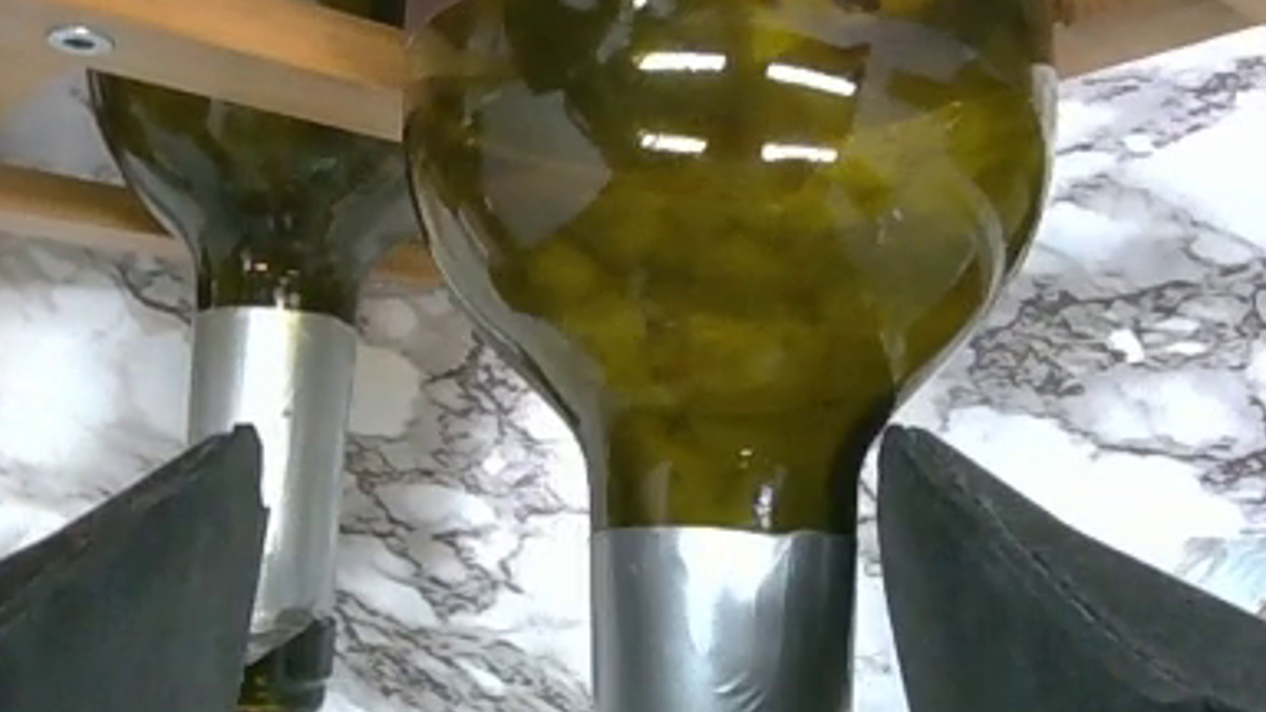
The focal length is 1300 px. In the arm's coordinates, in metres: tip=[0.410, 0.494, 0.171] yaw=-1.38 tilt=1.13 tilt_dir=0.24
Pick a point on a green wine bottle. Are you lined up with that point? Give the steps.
Green wine bottle: pixel (733, 87)
Spot straight below the gripper: (566, 465)
Offset right in the image ≈ 0.022 m
Offset up in the image ≈ 0.033 m
Image right, in the arm's axes = (cos(yaw), sin(yaw)) = (cos(-1.38), sin(-1.38)) = (0.190, -0.982)
Image up, in the arm's axes = (-sin(yaw), cos(yaw)) = (0.982, 0.190)
Move = offset right × image right + offset up × image up = 0.022 × (0.190, -0.982) + 0.033 × (0.982, 0.190) = (0.037, -0.015) m
Goal = tip + move = (0.410, 0.494) + (0.037, -0.015) = (0.447, 0.479) m
Distance to move = √(0.037² + (-0.015)²) = 0.040 m
Lined up (within 0.02 m)? 0.040 ≥ 0.02, so no
